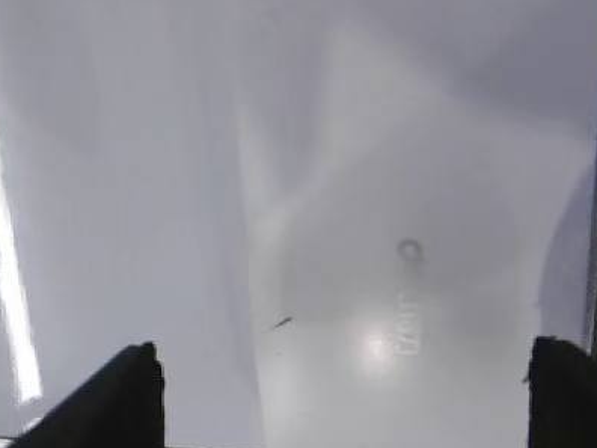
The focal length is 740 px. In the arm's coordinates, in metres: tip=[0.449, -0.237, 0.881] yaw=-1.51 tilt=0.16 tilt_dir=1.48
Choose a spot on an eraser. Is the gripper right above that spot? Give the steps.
Eraser: pixel (413, 233)
Spot straight below the gripper: (357, 321)
Gap right in the picture ≈ 0.010 m
Gap up in the picture ≈ 0.017 m
Picture right, in the arm's axes = (cos(yaw), sin(yaw)) = (cos(-1.51), sin(-1.51)) = (0.061, -0.998)
Picture up, in the arm's axes = (-sin(yaw), cos(yaw)) = (0.998, 0.061)
Move = gap right × picture right + gap up × picture up = 0.010 × (0.061, -0.998) + 0.017 × (0.998, 0.061) = (0.018, -0.009) m
Target = tip + move = (0.449, -0.237) + (0.018, -0.009) = (0.467, -0.246) m
Distance to move = √(0.018² + (-0.009)²) = 0.02012 m
Lined up (within 0.02 m)? 0.02012 ≥ 0.02, so no
